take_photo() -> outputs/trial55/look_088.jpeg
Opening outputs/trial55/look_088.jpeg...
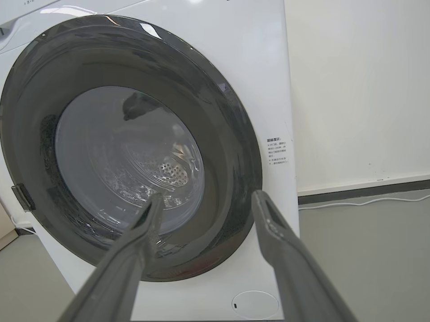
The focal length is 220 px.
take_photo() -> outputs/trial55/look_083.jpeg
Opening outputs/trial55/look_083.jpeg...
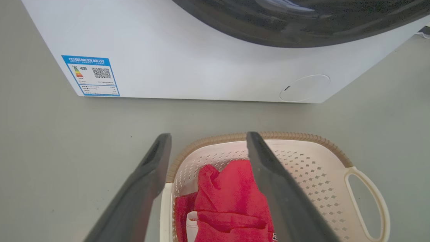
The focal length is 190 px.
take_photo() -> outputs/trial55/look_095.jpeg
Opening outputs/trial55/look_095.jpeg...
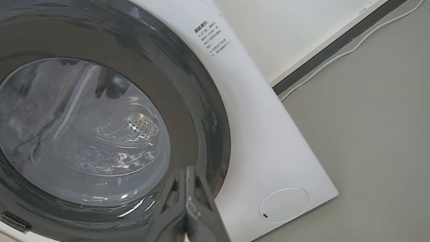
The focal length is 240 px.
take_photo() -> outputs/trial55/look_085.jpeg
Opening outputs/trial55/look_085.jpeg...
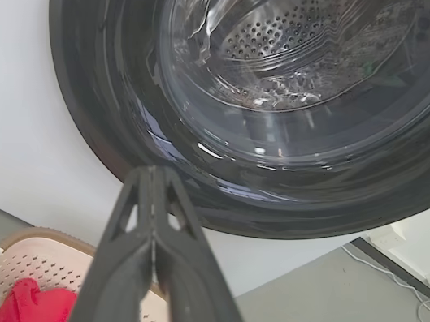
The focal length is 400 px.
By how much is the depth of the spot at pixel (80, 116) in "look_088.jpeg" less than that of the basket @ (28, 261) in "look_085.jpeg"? 7.8 centimetres
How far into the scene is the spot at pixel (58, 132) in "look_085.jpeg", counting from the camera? ~43.3 centimetres
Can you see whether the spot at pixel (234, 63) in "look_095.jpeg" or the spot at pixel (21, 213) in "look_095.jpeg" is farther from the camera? the spot at pixel (21, 213) in "look_095.jpeg"
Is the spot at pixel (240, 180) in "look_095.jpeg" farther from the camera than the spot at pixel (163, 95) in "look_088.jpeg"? yes
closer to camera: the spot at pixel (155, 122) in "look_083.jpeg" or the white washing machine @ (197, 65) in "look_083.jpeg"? the white washing machine @ (197, 65) in "look_083.jpeg"
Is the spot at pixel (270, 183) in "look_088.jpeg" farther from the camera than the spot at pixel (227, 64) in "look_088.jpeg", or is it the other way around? the spot at pixel (270, 183) in "look_088.jpeg"
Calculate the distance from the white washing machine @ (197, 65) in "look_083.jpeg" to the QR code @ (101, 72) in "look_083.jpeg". ~16.6 centimetres
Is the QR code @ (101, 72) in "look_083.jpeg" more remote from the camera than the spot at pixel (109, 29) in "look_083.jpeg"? yes
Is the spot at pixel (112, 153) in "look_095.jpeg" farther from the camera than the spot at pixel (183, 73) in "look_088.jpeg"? yes
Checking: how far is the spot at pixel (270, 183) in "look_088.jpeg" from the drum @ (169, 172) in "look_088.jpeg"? ~19.2 centimetres
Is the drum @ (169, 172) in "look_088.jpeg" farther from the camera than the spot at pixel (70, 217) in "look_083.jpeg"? yes
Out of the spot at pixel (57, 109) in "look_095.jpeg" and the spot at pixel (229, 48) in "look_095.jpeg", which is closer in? the spot at pixel (229, 48) in "look_095.jpeg"
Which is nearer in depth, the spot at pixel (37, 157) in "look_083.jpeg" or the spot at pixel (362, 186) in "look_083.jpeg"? the spot at pixel (37, 157) in "look_083.jpeg"
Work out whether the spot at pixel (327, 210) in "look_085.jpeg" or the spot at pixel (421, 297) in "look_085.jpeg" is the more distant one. the spot at pixel (421, 297) in "look_085.jpeg"
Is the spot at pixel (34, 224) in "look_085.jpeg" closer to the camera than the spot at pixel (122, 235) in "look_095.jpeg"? no
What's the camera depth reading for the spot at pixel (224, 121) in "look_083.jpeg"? ~45.0 centimetres
